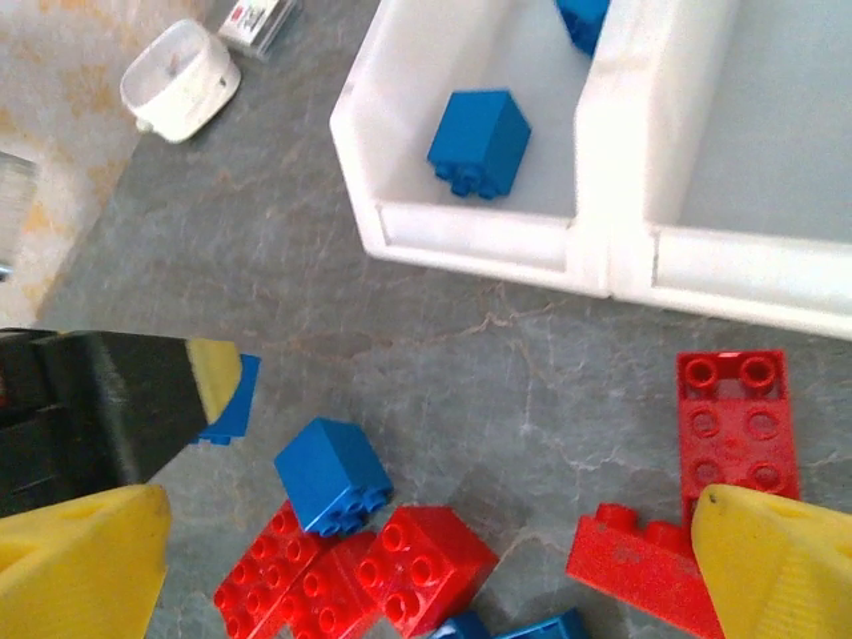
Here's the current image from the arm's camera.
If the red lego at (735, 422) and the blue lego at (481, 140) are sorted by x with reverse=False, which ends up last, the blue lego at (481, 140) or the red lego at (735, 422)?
The red lego
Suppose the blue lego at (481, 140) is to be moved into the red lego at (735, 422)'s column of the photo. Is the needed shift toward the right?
Yes
